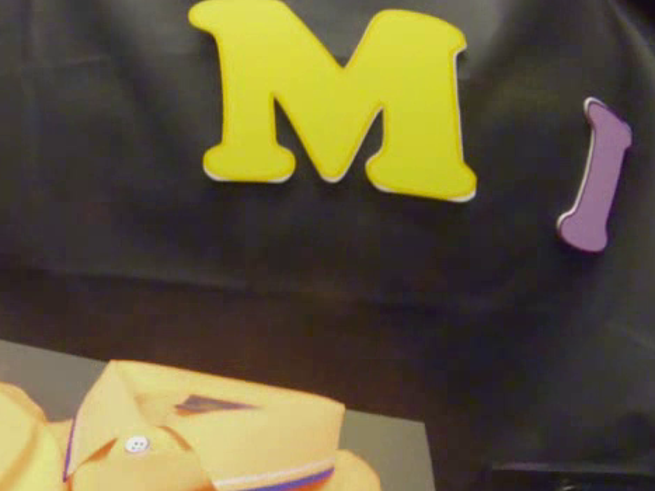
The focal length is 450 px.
<question>So how far away from us is the point at [206, 131] in this picture?</question>
<answer>21.9 in</answer>
<question>At what distance from the camera does the point at [298, 372] appear?</question>
<answer>26.2 in</answer>
<question>Could you estimate how far the black cloth wall located at [84, 237] is from the camera?</question>
<answer>22.8 in</answer>
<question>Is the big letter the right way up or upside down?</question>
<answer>Right way up</answer>
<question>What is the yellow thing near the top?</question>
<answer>It is a chunky yellow letter M.</answer>
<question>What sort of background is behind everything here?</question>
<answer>The background is a dark, black cloth-like surface with a few soft creases.</answer>
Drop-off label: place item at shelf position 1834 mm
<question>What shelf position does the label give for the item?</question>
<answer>The label gives a shelf position of 1834 mm.</answer>
<question>Of the point at [6, 146] and the spot located at [404, 476], is the latter farther from the camera?</question>
<answer>nope</answer>
